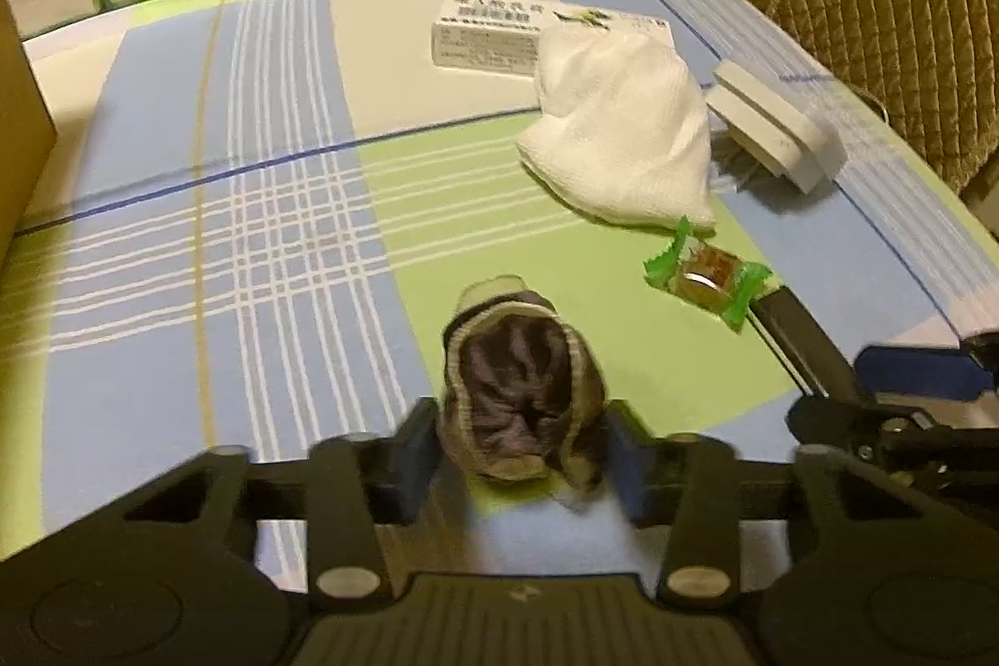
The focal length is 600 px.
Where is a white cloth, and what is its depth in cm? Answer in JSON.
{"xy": [618, 142], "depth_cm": 23.5}
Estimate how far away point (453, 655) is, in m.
0.049
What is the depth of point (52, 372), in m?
0.172
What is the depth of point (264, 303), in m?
0.205
